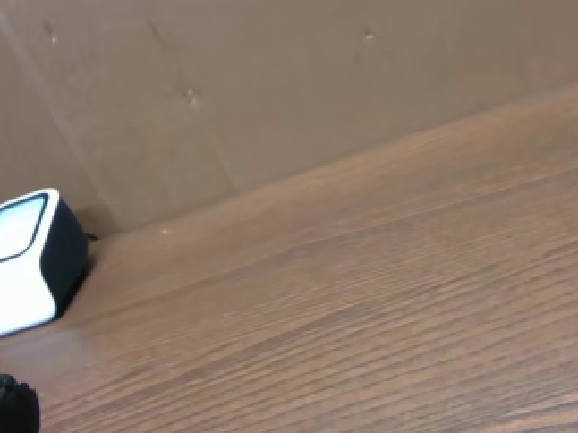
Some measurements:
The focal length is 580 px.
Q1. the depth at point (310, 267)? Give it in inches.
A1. 18.4 in

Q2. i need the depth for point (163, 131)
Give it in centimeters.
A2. 63.0 cm

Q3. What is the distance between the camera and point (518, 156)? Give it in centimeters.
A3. 48.5 cm

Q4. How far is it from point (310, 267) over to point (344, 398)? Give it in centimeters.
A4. 14.6 cm

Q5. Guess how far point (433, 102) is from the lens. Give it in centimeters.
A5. 59.0 cm

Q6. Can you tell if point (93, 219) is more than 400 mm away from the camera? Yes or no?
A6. yes

